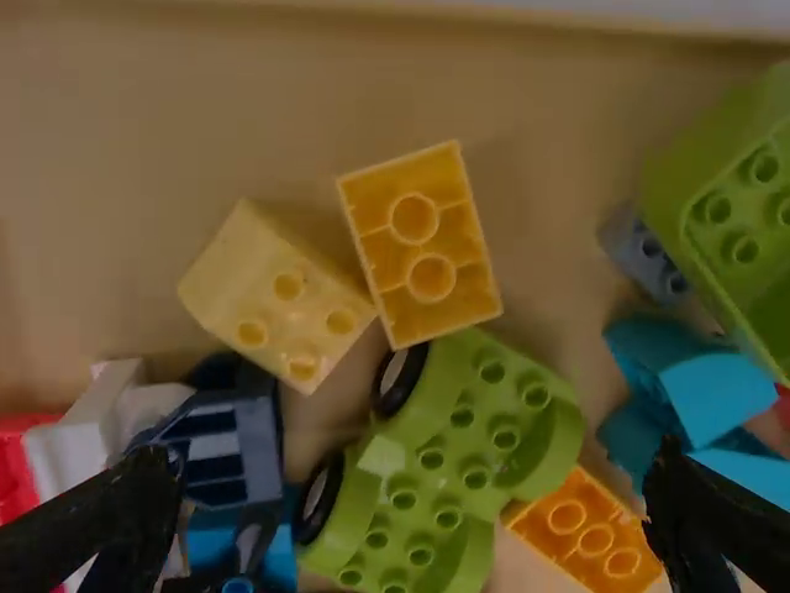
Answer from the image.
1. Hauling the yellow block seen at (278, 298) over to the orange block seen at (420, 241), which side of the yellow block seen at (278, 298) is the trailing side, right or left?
Left.
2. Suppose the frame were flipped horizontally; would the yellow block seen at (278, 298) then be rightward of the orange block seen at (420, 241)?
Yes.
